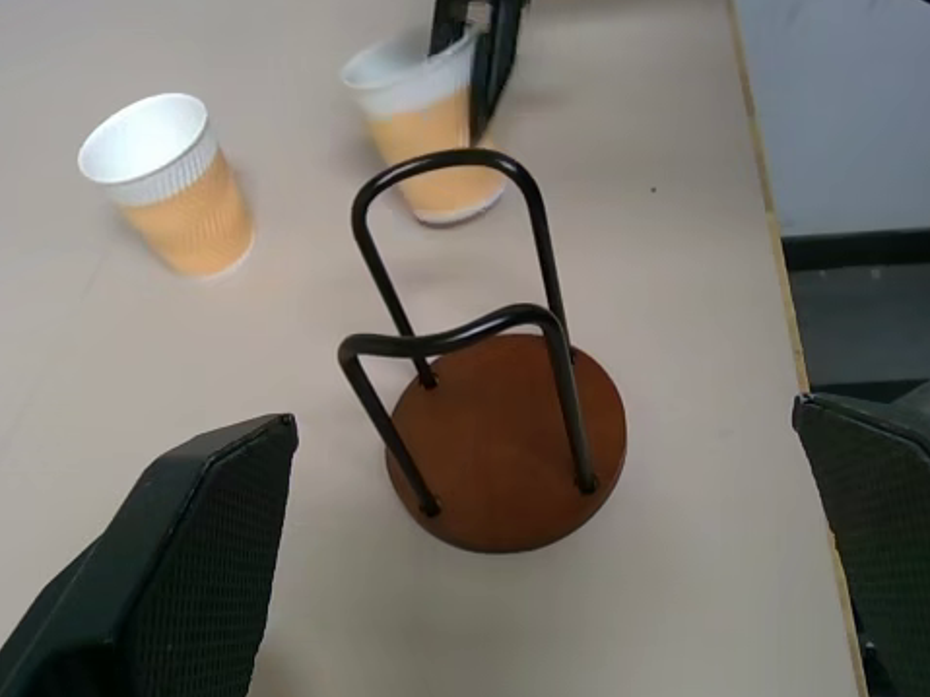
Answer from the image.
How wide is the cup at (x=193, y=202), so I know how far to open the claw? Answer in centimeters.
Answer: Something like 5.8 centimeters.
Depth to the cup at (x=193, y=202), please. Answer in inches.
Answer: The cup at (x=193, y=202) sits about 15.3 inches away.
